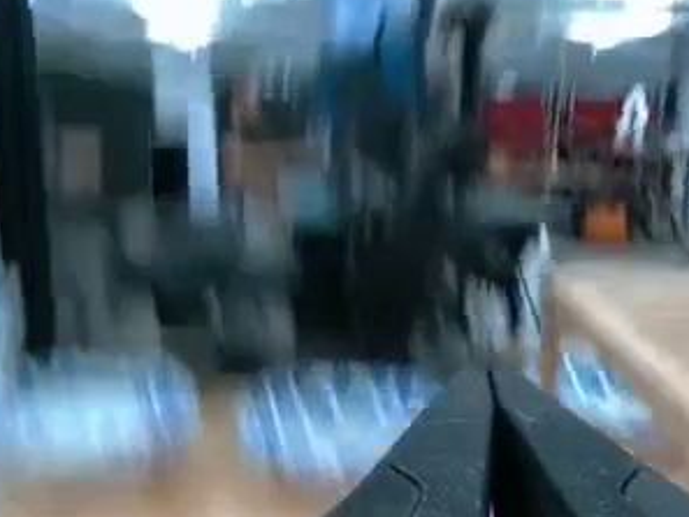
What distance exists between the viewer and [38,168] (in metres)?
0.796

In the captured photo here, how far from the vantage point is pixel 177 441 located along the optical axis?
26.75 inches

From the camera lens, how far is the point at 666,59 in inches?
149.20

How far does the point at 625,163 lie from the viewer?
3.880 m

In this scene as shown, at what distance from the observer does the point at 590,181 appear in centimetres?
391.1

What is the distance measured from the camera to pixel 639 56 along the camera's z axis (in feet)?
12.462

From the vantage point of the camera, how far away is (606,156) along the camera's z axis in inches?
153.05

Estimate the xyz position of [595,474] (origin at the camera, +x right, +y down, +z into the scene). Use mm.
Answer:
(24, 21, 70)

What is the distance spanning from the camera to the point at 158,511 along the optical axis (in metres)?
0.560

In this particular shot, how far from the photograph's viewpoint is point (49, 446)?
0.684 meters
